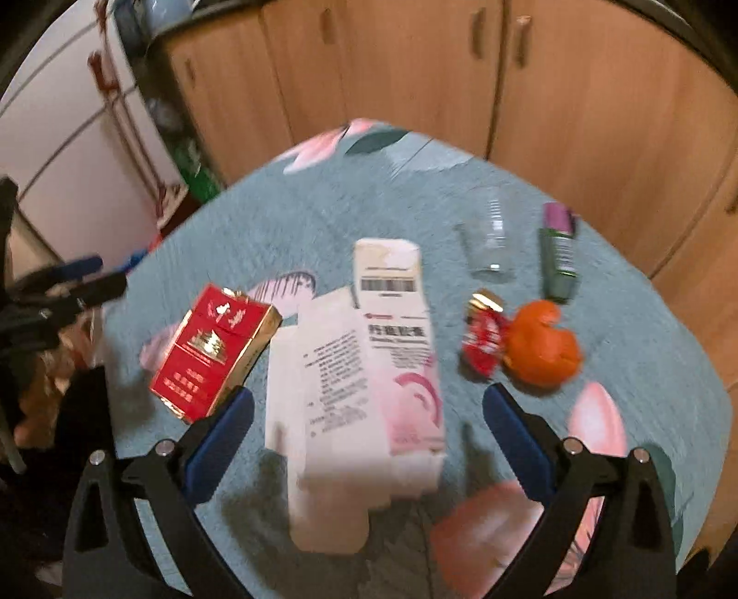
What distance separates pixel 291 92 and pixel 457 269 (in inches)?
40.17

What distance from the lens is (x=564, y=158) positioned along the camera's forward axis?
14.63 inches

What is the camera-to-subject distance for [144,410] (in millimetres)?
159

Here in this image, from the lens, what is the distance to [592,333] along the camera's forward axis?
0.160m

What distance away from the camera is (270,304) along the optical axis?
0.180 m

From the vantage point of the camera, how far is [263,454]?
5.70 inches

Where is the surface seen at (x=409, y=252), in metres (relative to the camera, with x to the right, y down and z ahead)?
(0.027, -0.038, 0.195)

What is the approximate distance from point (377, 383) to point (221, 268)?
172mm

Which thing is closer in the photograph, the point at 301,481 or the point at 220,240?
the point at 301,481

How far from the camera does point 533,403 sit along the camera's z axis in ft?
0.480

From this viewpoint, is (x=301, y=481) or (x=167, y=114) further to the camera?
(x=167, y=114)

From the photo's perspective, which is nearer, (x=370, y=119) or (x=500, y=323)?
(x=500, y=323)

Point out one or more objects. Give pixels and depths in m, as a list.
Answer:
- flattened white-and-pink cardboard carton (369, 396): 0.129 m
- teal floral-cloth table (286, 221): 0.239 m

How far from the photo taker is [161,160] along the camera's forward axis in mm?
637

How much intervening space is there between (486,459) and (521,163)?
539mm

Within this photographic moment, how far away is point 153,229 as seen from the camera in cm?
76.3

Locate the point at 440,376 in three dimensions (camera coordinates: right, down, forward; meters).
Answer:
(0.042, 0.042, 0.163)

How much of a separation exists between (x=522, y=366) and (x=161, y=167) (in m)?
1.018
